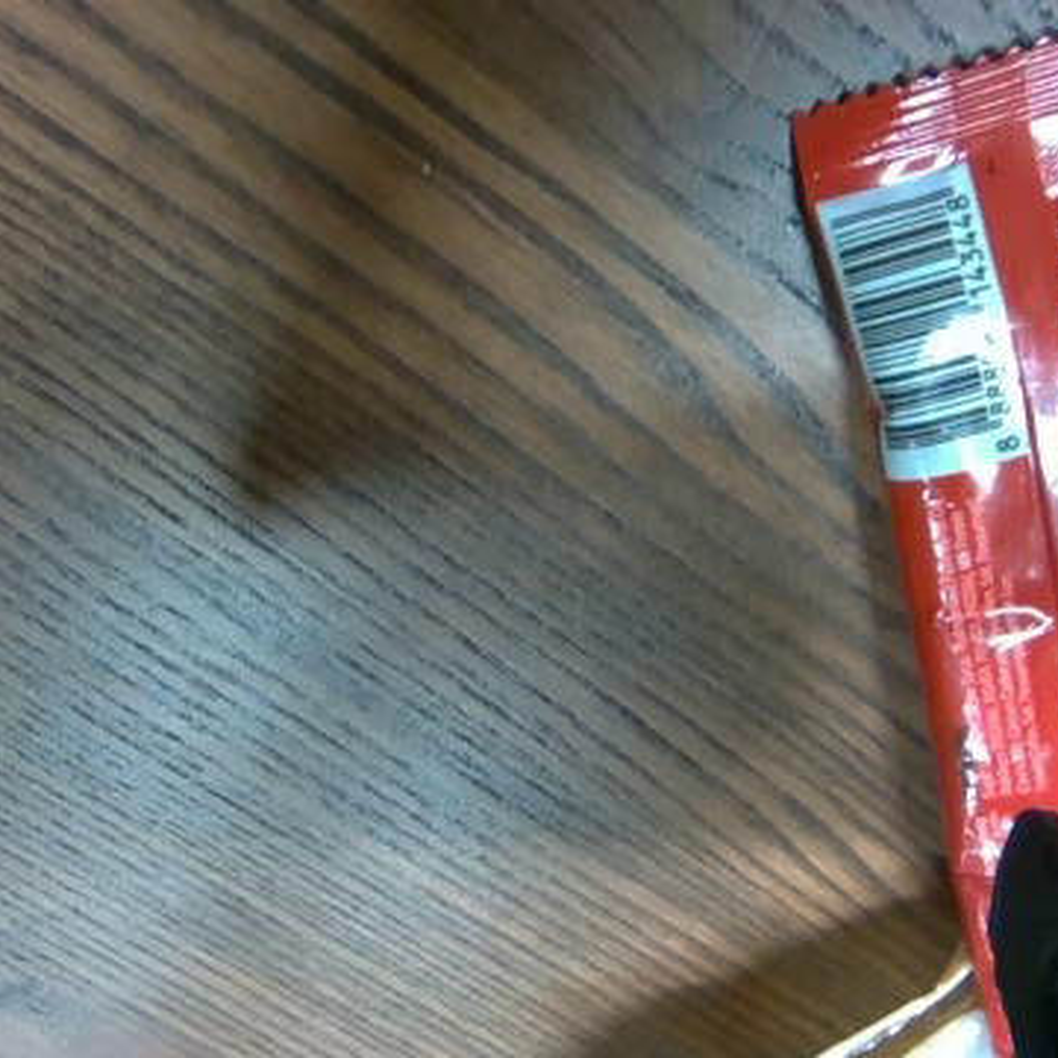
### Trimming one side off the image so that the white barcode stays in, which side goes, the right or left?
left

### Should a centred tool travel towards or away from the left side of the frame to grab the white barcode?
away from

